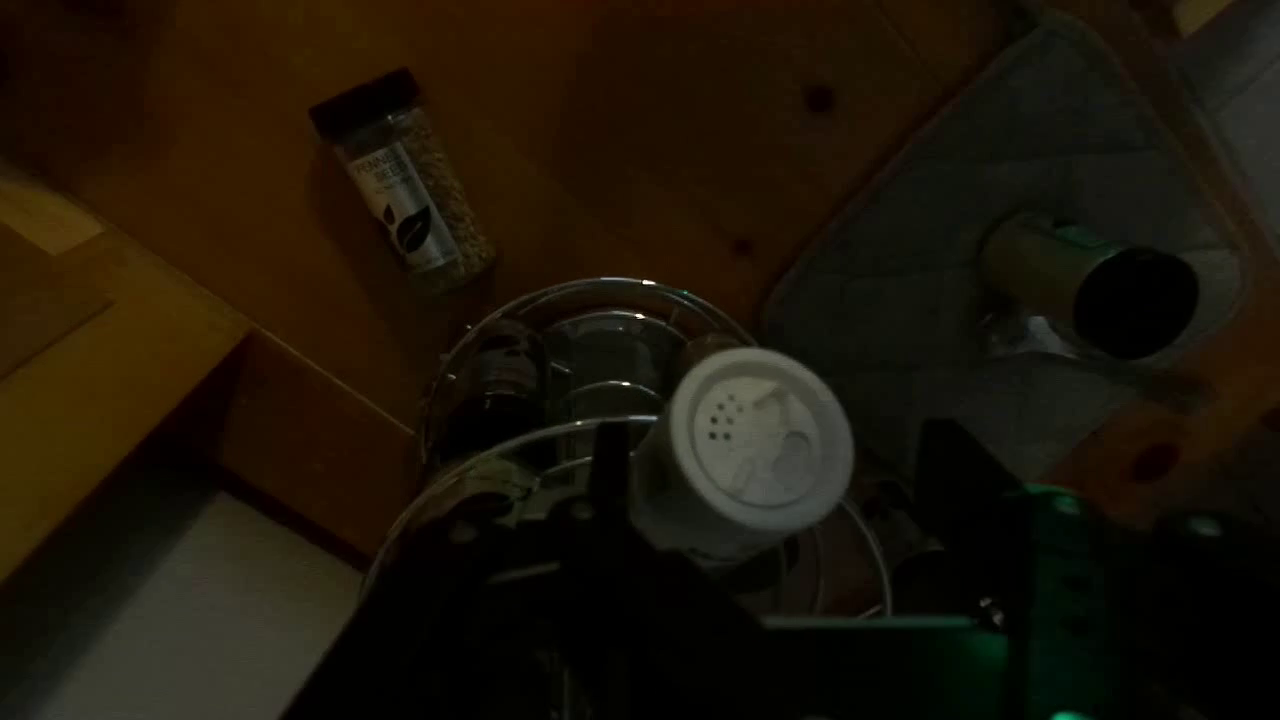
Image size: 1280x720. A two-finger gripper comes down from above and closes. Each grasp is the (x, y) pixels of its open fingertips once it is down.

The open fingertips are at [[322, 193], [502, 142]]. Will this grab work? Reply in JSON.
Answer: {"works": true}

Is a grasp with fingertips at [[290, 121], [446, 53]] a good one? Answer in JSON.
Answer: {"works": true}

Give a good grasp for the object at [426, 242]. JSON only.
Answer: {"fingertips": [[358, 206], [479, 156]]}

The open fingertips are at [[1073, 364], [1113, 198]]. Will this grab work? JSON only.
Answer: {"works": true}

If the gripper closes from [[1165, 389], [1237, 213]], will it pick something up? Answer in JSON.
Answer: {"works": false, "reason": "misses"}

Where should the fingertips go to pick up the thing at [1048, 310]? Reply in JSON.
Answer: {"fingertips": [[1044, 354], [1147, 213]]}

